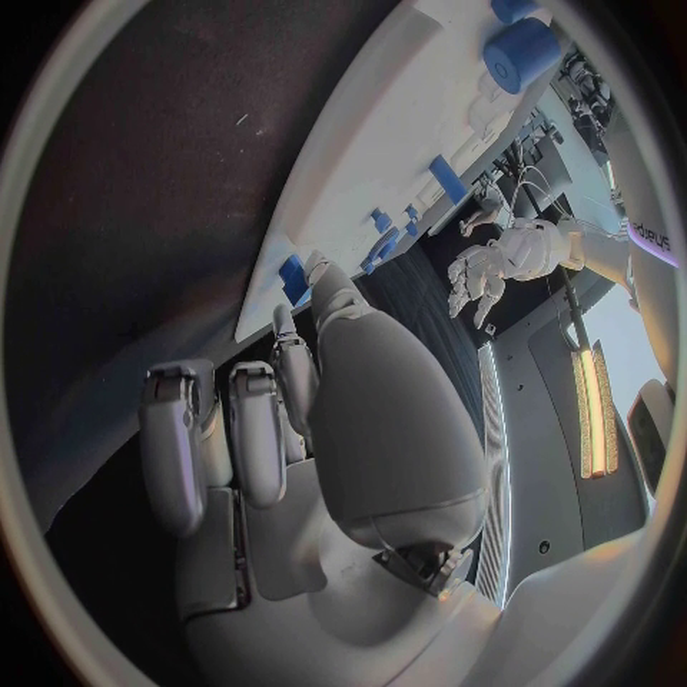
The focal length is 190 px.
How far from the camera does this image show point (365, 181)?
8.9 cm

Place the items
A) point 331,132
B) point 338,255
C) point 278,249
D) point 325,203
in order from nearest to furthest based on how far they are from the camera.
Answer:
point 331,132, point 325,203, point 278,249, point 338,255

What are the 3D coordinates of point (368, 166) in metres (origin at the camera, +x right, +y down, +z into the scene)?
(0.015, -0.070, 0.080)

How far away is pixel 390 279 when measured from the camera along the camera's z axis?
126.3 cm

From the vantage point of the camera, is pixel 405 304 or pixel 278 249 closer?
pixel 278 249

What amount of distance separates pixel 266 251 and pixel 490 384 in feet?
8.022

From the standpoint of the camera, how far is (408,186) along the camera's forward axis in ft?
0.448

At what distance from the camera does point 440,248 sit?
210.6cm

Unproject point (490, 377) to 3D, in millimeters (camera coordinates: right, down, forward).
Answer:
(1779, 322, 1828)

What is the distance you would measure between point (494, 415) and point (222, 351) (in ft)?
6.992

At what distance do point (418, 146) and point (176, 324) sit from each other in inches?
6.65

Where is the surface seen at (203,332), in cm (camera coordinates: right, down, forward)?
(-9.6, -0.6, 11.8)

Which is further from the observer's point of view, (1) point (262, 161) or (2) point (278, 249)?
(2) point (278, 249)

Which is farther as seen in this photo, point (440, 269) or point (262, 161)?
point (440, 269)

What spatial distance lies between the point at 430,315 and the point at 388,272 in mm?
520

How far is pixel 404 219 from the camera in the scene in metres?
0.281

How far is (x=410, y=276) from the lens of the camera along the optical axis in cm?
156.2

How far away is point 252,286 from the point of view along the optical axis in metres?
0.122

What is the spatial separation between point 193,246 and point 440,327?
1802 millimetres

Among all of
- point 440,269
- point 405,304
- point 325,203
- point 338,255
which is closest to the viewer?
point 325,203

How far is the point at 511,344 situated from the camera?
1866mm

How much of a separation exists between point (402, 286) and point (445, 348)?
579 mm

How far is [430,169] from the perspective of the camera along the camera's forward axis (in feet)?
0.421
